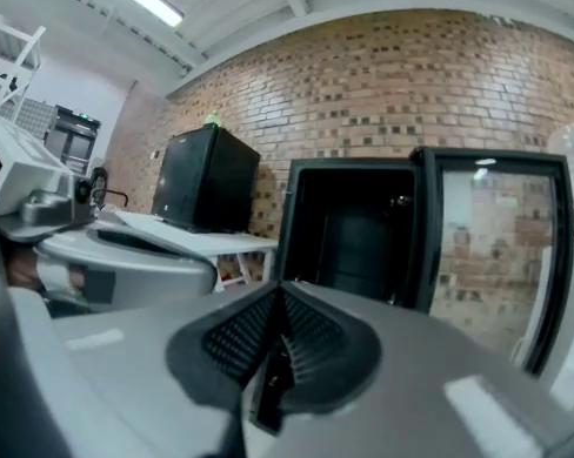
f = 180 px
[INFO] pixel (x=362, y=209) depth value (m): 0.717
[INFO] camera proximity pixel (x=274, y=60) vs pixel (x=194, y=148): pixel (x=194, y=148)
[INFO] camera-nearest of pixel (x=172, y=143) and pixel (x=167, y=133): pixel (x=172, y=143)
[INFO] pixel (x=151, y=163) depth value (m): 1.900
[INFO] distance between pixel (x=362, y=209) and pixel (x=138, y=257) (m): 0.757
